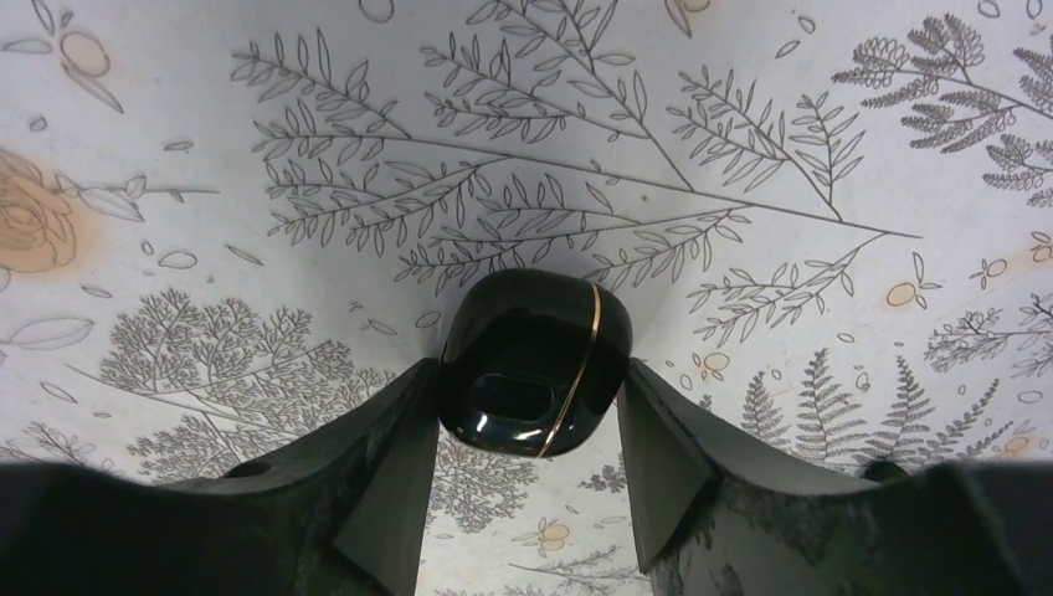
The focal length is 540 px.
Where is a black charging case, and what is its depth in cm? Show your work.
Position in the image: (539, 340)
Opposite edges: (514, 453), (554, 273)
Apparent span = sqrt((554 - 514)^2 + (453 - 273)^2) = 184 px
True span ≈ 4.9 cm
Distance = focal length * true span / apparent span = 540 * 4.9 / 184 = 14.4 cm
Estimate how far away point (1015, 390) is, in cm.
18.4
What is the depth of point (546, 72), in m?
0.111
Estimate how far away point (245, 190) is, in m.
0.117
